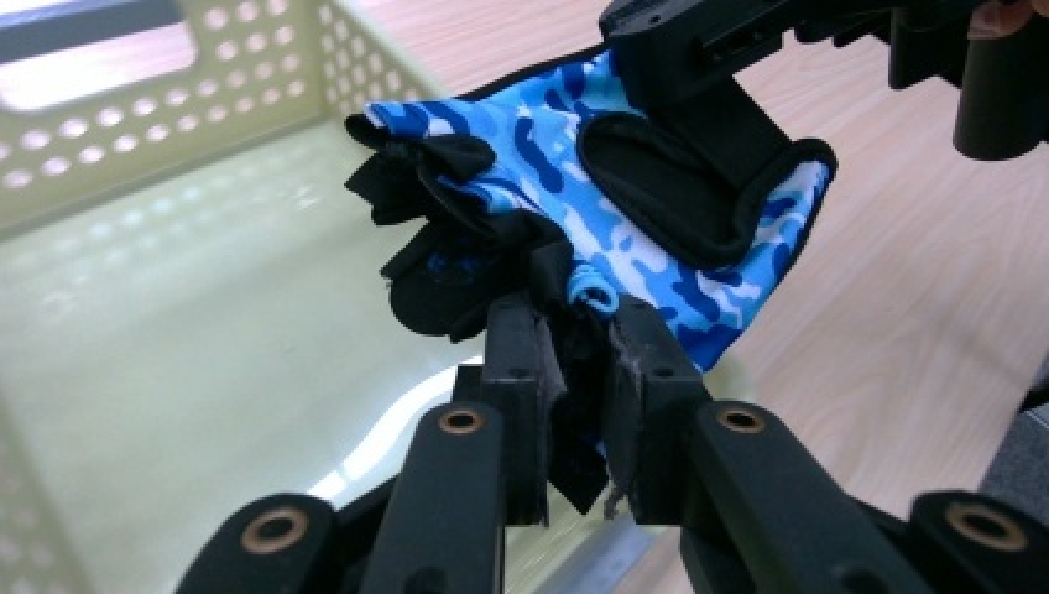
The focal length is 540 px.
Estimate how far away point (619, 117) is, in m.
0.135
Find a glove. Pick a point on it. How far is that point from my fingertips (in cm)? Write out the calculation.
Where the fingertips would meet: at (570, 332), depth ≈ 11.4 cm
Glove: at (679, 191), depth ≈ 13.2 cm
Forward = object depth - fingertip depth = 13.2 - 11.4 = 1.8 cm
Right of the fingertips ≈ 2.8 cm
Down from the fingertips ≈ -3.3 cm
Distance = √(forward² + right² + down²) = √(1.8² + 2.8² + (-3.3)²) = 4.7 cm
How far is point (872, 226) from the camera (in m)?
0.363
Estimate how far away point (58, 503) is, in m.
0.192
